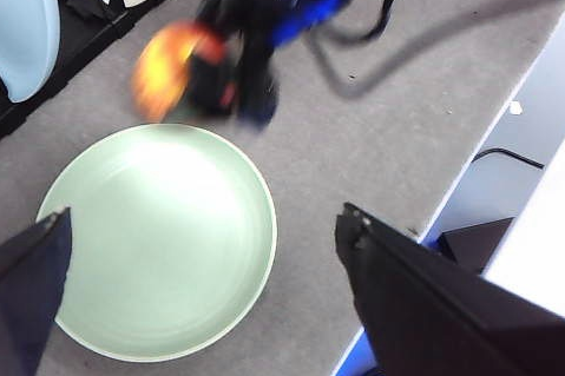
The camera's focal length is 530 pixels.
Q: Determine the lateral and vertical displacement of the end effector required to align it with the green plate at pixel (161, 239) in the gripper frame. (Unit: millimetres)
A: Left 38 millimeters / down 190 millimeters
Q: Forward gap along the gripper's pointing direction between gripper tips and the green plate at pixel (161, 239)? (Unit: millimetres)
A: Approx. 278 millimeters
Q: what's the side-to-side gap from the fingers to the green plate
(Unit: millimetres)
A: Left 38 millimeters
